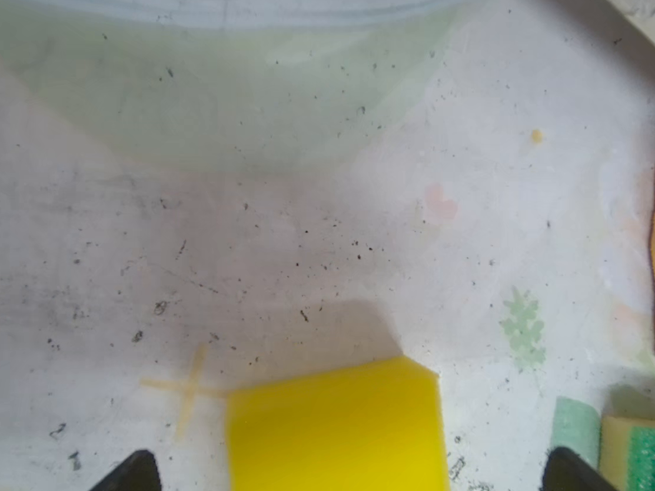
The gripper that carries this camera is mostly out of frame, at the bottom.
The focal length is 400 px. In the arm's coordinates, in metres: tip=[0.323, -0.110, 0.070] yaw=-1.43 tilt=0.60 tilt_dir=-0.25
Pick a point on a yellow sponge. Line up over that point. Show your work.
Yellow sponge: pixel (341, 488)
Where the gripper would land: (324, 429)
Gap right in the picture ≈ 0.006 m
Gap up in the picture ≈ -0.018 m
Picture right, in the arm's axes = (cos(yaw), sin(yaw)) = (cos(-1.43), sin(-1.43)) = (0.140, -0.990)
Picture up, in the arm's axes = (-sin(yaw), cos(yaw)) = (0.990, 0.140)
Move = gap right × picture right + gap up × picture up = 0.006 × (0.140, -0.990) + (-0.018) × (0.990, 0.140) = (-0.017, -0.008) m
Goal = tip + move = (0.323, -0.110) + (-0.017, -0.008) = (0.306, -0.118) m
Distance to move = √((-0.017)² + (-0.008)²) = 0.019 m
Lined up before moving (within 0.02 m)? 0.019 < 0.02, so yes
